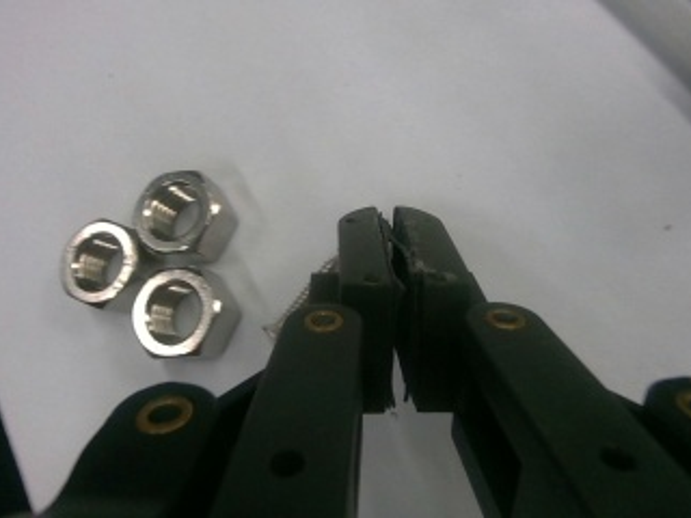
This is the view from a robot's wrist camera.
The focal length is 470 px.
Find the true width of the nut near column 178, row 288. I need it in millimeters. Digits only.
23
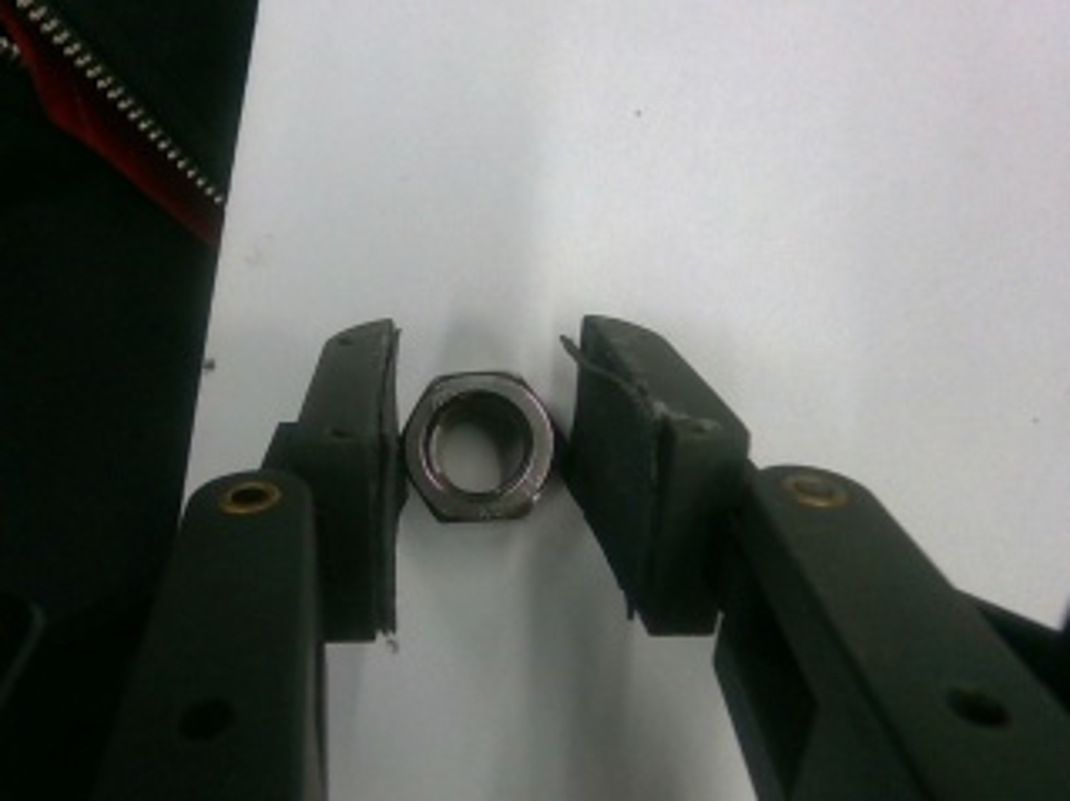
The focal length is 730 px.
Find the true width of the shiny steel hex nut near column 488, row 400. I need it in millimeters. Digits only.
18
